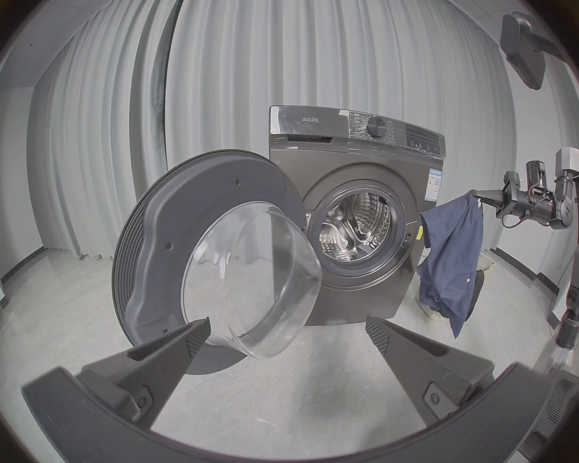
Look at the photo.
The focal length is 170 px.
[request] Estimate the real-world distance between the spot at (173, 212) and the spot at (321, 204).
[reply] 41.5 centimetres.
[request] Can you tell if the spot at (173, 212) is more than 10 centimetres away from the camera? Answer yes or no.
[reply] Yes.
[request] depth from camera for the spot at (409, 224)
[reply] 53.1 centimetres.
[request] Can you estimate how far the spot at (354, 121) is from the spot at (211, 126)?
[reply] 85.7 centimetres.
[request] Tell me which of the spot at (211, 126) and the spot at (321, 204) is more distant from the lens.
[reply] The spot at (211, 126).
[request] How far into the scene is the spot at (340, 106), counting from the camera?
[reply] 82.6 centimetres.
